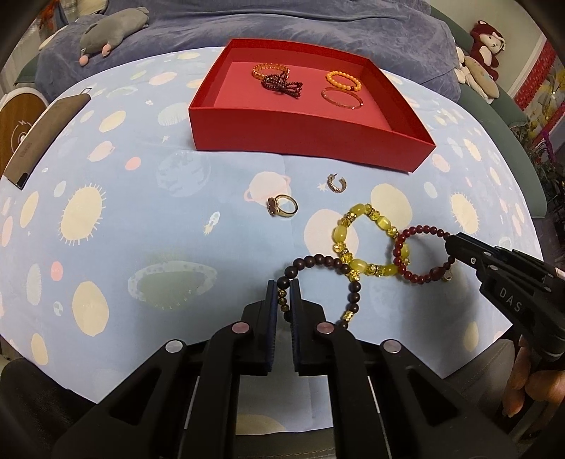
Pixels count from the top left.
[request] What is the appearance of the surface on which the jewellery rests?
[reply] The jewellery rests on a pale blue surface decorated with light-coloured spots and other printed shapes.
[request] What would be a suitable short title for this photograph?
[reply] Gripper Reaching Towards Beaded Bracelets
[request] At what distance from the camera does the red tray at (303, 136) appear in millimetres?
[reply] 177 millimeters
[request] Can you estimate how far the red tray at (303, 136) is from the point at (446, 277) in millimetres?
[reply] 198 millimeters
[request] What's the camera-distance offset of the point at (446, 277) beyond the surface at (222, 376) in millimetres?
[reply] 122 millimeters
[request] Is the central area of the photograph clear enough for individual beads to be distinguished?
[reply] Yes, the central area is clear enough for individual beads to be distinguished.
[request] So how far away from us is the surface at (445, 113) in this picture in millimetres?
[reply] 352 millimeters
